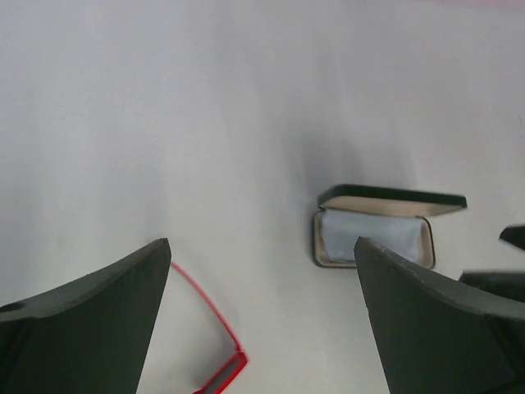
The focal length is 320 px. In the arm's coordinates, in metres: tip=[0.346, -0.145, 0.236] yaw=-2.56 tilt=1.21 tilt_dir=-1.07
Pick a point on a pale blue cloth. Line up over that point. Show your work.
Pale blue cloth: at (398, 234)
Spot straight below the gripper: (219, 276)
Offset right in the picture ≈ 0.227 m
Offset up in the picture ≈ 0.056 m
Picture right, in the arm's axes = (cos(yaw), sin(yaw)) = (cos(-2.56), sin(-2.56)) = (-0.836, -0.549)
Picture up, in the arm's axes = (-sin(yaw), cos(yaw)) = (0.549, -0.836)
Move = offset right × picture right + offset up × picture up = 0.227 × (-0.836, -0.549) + 0.056 × (0.549, -0.836) = (-0.159, -0.171) m
New position = tip + move = (0.346, -0.145) + (-0.159, -0.171) = (0.187, -0.316) m
Length of the move = √((-0.159)² + (-0.171)²) = 0.233 m
Lined up to begin with (within 0.02 m)? 0.233 ≥ 0.02, so no
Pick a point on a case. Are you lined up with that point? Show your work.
Case: at (383, 201)
Spot straight below the gripper: (219, 276)
Offset right in the picture ≈ 0.167 m
Offset up in the picture ≈ 0.076 m
Picture right, in the arm's axes = (cos(yaw), sin(yaw)) = (cos(-2.56), sin(-2.56)) = (-0.836, -0.549)
Picture up, in the arm's axes = (-sin(yaw), cos(yaw)) = (0.549, -0.836)
Move = offset right × picture right + offset up × picture up = 0.167 × (-0.836, -0.549) + 0.076 × (0.549, -0.836) = (-0.098, -0.155) m
New position = tip + move = (0.346, -0.145) + (-0.098, -0.155) = (0.248, -0.300) m
Length of the move = √((-0.098)² + (-0.155)²) = 0.183 m
Lined up (within 0.02 m)? 0.183 ≥ 0.02, so no
